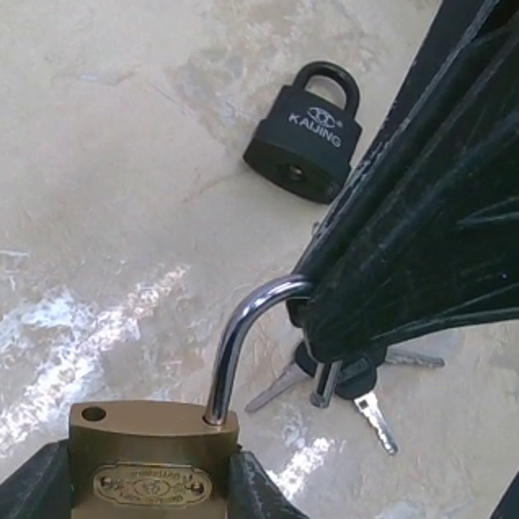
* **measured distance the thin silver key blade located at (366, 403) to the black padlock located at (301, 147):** 0.14 meters
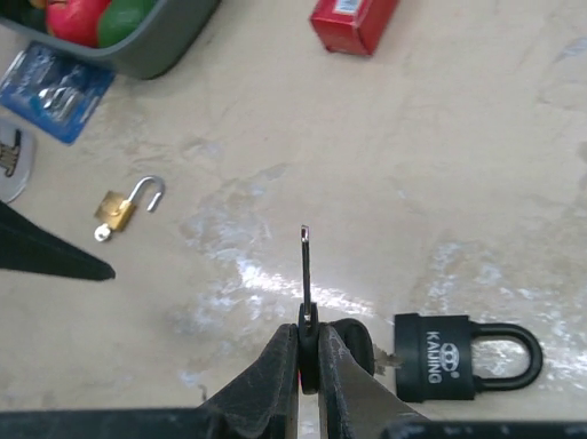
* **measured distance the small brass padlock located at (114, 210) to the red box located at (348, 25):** 0.27 meters
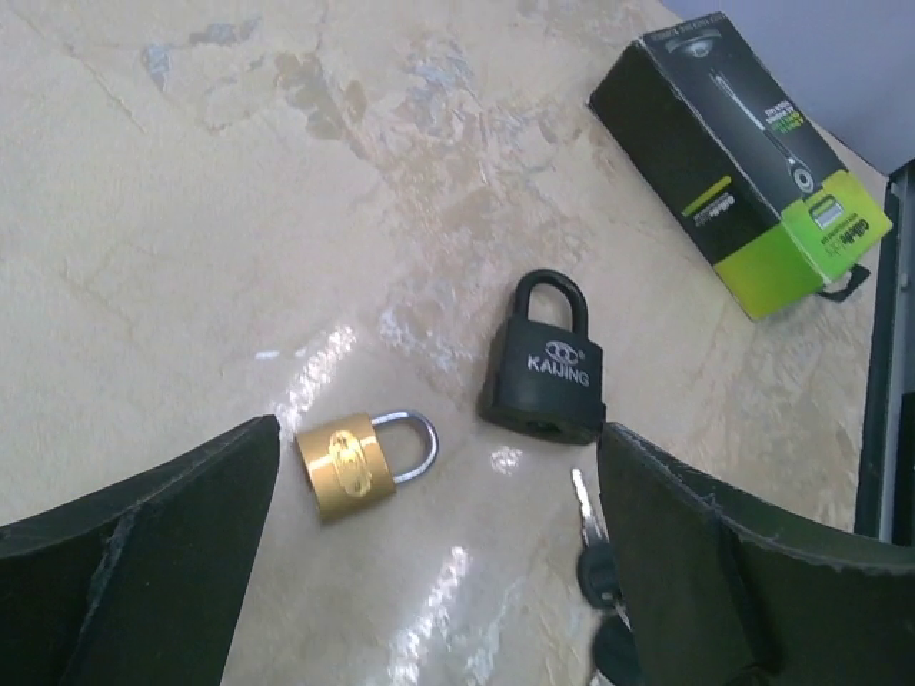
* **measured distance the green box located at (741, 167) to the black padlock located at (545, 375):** 0.18 meters
